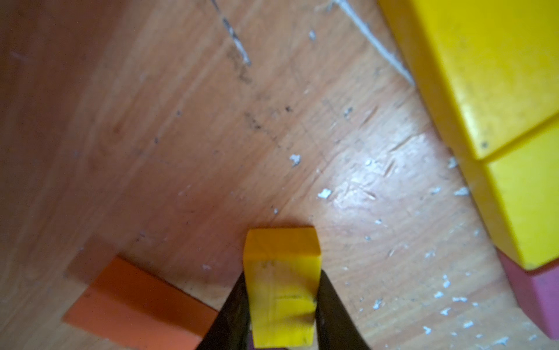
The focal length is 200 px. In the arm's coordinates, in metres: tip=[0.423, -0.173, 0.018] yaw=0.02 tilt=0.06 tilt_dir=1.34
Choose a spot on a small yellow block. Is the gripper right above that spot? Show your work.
Small yellow block: at (282, 260)
Where the gripper would land: (283, 279)
Error right in the picture ≈ 0.000 m
Error up in the picture ≈ 0.027 m
Picture right, in the arm's axes = (cos(yaw), sin(yaw)) = (cos(0.02), sin(0.02)) = (1.000, 0.020)
Picture up, in the arm's axes = (-sin(yaw), cos(yaw)) = (-0.020, 1.000)
Move = error right × picture right + error up × picture up = 0.000 × (1.000, 0.020) + 0.027 × (-0.020, 1.000) = (-0.001, 0.027) m
Goal = tip + move = (0.423, -0.173) + (-0.001, 0.027) = (0.422, -0.146) m
Distance to move = √((-0.001)² + 0.027²) = 0.027 m
Lined up (within 0.02 m)? 0.027 ≥ 0.02, so no
